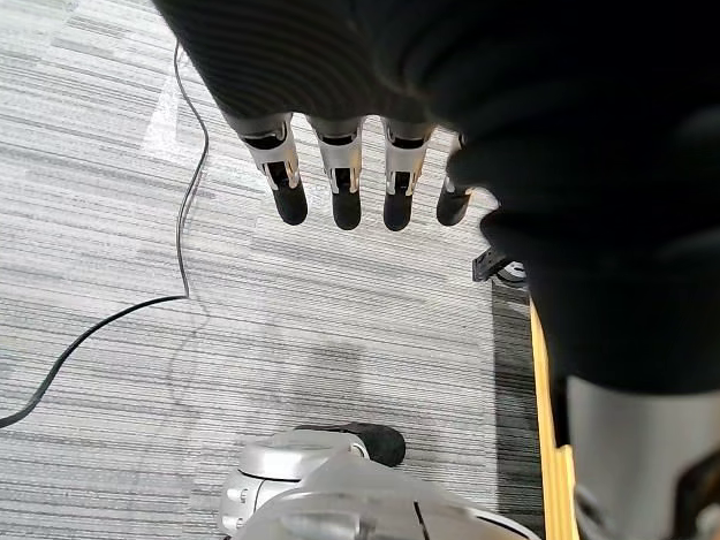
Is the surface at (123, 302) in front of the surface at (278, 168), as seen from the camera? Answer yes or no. No.
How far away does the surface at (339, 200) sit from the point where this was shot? 18.5 cm.
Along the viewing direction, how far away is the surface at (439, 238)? 71.7 cm.
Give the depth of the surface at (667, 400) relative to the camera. 5.3 cm.
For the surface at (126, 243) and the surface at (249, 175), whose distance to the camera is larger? The surface at (249, 175).
